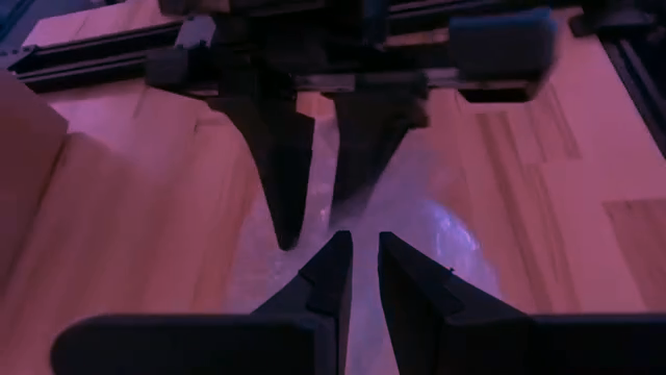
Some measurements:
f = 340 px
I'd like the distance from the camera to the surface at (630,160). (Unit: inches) 9.9 inches
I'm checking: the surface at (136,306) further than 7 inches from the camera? yes
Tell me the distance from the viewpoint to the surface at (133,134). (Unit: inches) 14.9 inches
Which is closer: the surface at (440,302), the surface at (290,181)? the surface at (440,302)
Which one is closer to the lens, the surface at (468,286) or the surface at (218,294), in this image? the surface at (468,286)
